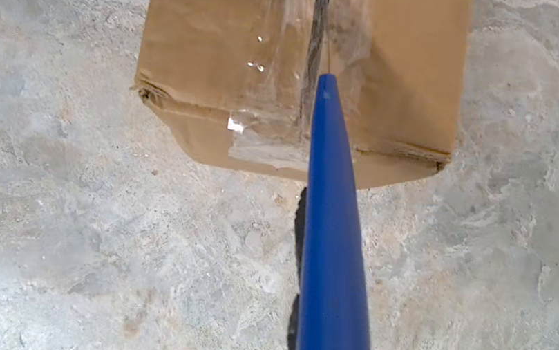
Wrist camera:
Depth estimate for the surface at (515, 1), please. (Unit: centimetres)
approximately 37.3 cm
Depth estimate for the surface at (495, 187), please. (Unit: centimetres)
approximately 36.1 cm
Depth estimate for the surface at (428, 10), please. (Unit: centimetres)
approximately 18.9 cm
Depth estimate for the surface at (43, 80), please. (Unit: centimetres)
approximately 32.1 cm
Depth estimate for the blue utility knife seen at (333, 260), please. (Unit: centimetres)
approximately 9.8 cm
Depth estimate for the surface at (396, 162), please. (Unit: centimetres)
approximately 19.5 cm
